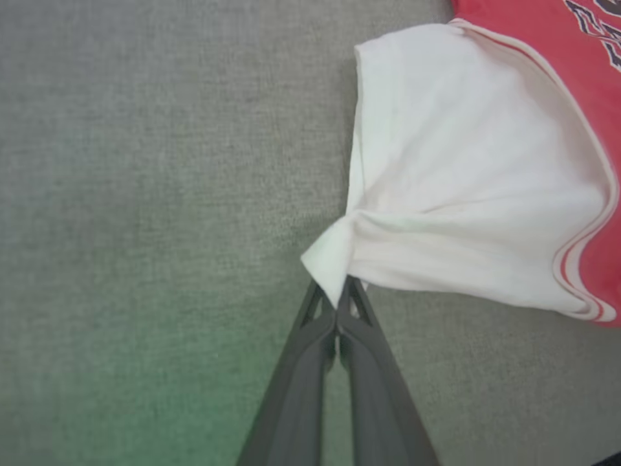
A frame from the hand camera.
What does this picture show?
A dark two-fingered gripper is at the corner of a red and white piece of cloth, which lies partly folded on a grey surface.
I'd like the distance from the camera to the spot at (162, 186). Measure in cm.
11.9 cm
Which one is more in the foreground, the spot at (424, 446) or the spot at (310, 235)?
the spot at (424, 446)
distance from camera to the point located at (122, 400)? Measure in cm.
10.5 cm
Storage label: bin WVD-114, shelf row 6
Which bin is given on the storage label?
WVD-114
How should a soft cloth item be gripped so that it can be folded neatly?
Pinch it gently by an edge or corner
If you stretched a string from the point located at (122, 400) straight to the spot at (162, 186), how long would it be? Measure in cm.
7.2 cm
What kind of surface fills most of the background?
A grey, fabric-like surface
